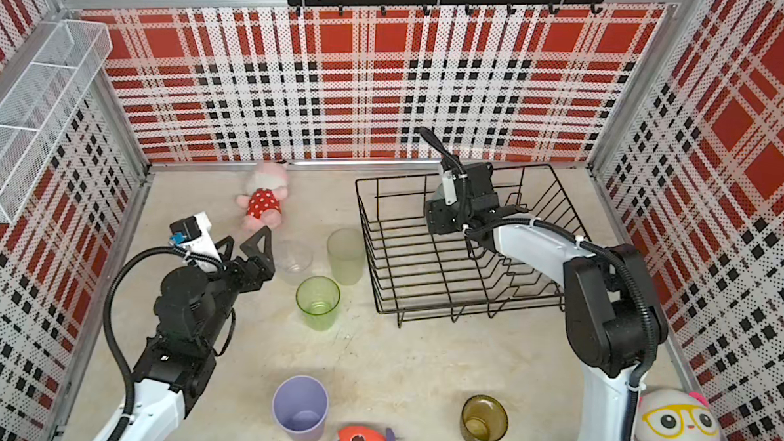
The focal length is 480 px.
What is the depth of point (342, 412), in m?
0.85
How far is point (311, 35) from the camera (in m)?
1.00
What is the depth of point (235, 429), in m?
0.83
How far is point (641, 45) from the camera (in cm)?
102.2
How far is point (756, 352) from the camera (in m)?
0.79
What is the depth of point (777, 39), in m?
0.75
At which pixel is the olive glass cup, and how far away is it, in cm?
(483, 421), 83.4 cm
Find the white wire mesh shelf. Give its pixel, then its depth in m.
(12, 149), 0.738 m
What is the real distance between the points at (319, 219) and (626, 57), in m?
0.77
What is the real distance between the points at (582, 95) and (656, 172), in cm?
24.0
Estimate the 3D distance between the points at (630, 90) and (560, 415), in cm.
71.9
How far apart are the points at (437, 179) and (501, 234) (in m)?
0.25
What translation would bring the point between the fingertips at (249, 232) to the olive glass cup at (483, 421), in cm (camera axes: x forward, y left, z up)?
5.1, -39.6, -33.0
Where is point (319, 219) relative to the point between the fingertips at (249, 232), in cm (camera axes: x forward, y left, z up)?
34.7, -9.2, 1.5
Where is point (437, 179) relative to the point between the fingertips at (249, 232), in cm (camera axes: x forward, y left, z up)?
16.2, -33.7, 9.7
